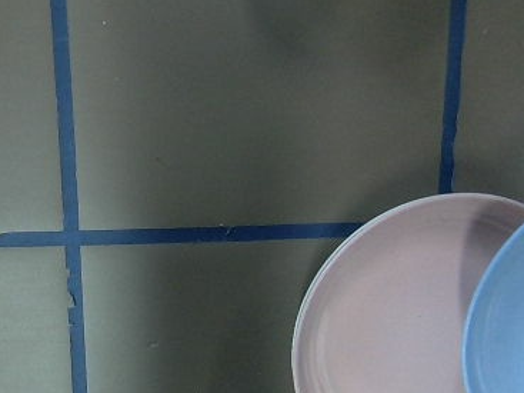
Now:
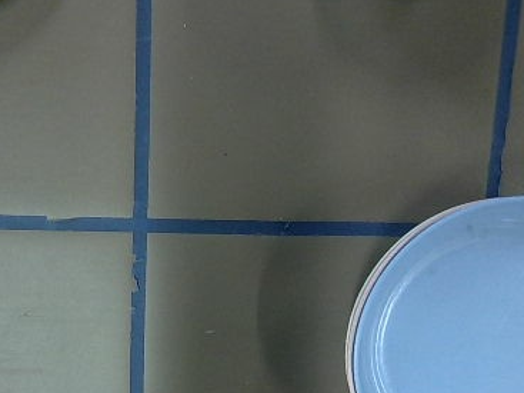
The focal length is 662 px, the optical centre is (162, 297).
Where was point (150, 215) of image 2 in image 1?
[82, 227]
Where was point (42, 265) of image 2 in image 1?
out of view
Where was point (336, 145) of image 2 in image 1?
[275, 143]
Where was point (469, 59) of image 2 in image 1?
[413, 44]
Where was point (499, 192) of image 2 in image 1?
[451, 184]
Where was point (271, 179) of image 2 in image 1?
[208, 183]
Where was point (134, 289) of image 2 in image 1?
[71, 305]
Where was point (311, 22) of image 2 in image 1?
[242, 11]
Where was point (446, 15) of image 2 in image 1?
out of view
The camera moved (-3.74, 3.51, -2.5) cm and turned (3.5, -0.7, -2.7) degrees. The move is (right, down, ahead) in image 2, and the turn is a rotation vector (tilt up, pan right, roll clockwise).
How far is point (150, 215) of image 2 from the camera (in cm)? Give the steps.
Same point in image 1: (82, 227)
Lens distortion: small
Corrected for the turn = (82, 227) rotated by (-3.5, 0.7, 2.7) degrees = (93, 264)
Shift in x = 93 − 150 = -57 px
Pixels from centre = 93 − 162 = -69 px
Depth = (focal length × move right − pixels from centre × move ahead) ÷ shift = (662 × (-3.74) − (-69) × (-2.5)) ÷ (-57) = (-2475.88 − 172.5) ÷ (-57) = -2648.38 ÷ (-57) = 46.5 cm
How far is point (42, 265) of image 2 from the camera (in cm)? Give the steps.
Same point in image 1: out of view, so can't triangulate
Estimated depth ≈ 46.5 cm
